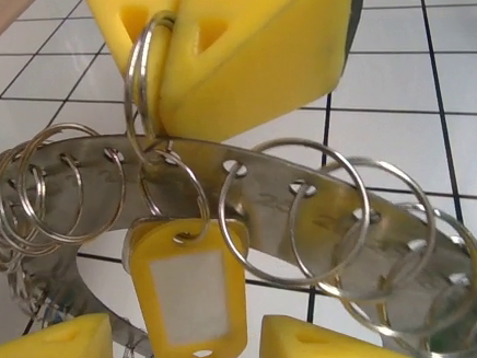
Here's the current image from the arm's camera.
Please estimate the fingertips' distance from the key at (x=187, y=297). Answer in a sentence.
I'd put it at 1.3 cm.

